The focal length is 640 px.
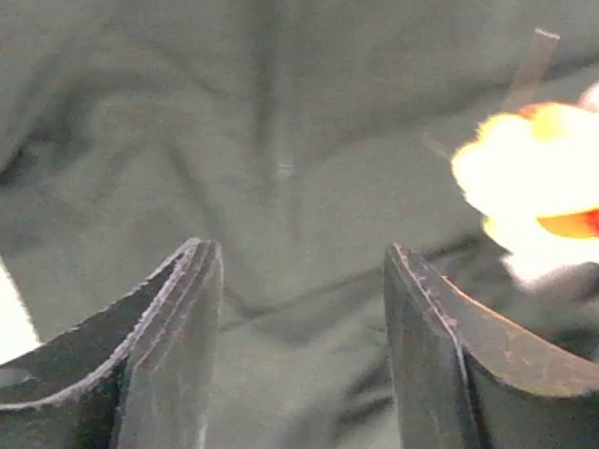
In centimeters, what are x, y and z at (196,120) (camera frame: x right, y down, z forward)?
(-4.2, -4.3, 26.2)

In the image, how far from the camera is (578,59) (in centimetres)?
36.8

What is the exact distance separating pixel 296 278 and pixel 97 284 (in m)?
0.092

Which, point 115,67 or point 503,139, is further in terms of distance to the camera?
point 115,67

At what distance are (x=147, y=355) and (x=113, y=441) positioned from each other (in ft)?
0.053

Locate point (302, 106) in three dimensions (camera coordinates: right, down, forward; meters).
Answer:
(0.002, -0.053, 0.287)

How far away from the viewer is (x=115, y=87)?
0.241 metres

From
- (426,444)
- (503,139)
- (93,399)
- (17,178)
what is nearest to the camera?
(93,399)

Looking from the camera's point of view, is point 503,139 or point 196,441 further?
point 503,139

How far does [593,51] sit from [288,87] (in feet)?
0.693

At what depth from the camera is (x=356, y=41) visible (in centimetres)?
29.4

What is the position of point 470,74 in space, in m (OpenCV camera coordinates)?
(0.091, -0.079, 0.331)

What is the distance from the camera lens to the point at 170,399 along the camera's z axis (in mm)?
105

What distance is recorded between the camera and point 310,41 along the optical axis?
28.0cm

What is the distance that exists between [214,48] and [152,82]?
3.0cm

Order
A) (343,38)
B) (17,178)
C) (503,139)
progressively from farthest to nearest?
1. (343,38)
2. (17,178)
3. (503,139)

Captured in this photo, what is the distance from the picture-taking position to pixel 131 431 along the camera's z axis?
8.3 cm

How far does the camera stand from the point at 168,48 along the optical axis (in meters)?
0.251

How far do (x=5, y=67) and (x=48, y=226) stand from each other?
5.7cm

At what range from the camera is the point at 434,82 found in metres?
0.321

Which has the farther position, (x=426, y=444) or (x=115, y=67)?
(x=115, y=67)

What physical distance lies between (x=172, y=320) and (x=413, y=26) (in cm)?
24.4

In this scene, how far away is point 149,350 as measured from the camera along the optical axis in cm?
9.1
